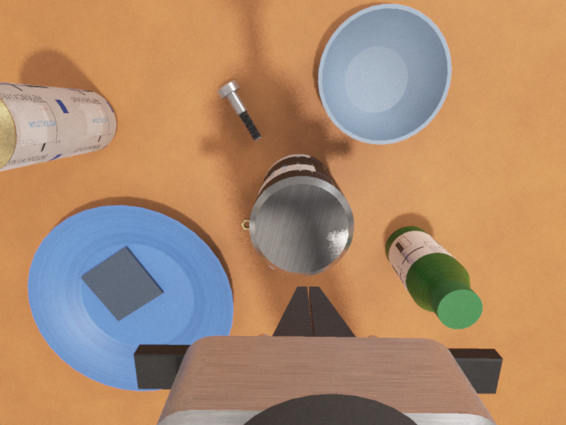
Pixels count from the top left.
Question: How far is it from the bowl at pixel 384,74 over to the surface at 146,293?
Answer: That's roughly 30.2 centimetres.

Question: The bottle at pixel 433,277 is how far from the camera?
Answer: Roughly 26.8 centimetres.

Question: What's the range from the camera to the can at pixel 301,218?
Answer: The can at pixel 301,218 sits about 22.8 centimetres away.

